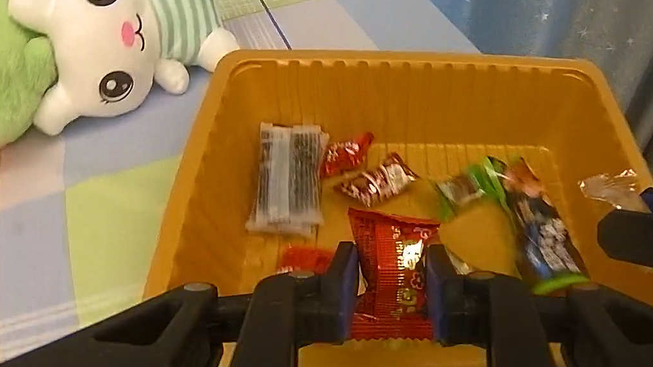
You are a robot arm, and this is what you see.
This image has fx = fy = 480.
How far should the plush rabbit at 112,40 move left/right, up/down and forward/back, in the camera's frame, to reach where the red snack packet at 397,277 is?
1) 0.215 metres to the left, 0.118 metres down and 0.169 metres back
2) 0.215 metres to the right, 0.118 metres down and 0.169 metres back
3) 0.215 metres to the left, 0.118 metres up and 0.169 metres back
4) 0.215 metres to the right, 0.118 metres up and 0.169 metres back
Answer:
2
can you tell me if the orange tray at 406,72 is down or up from the grey striped packet at 286,187 in the picture?
1) up
2) down
Answer:
1
Which direction, right or left, would a robot push the grey striped packet at 286,187 to get it to the plush rabbit?
1) left
2) right
Answer:
1
From the camera's view, does the orange tray at 406,72 sit to the right or to the left of the grey striped packet at 286,187?
1) left
2) right
Answer:
2
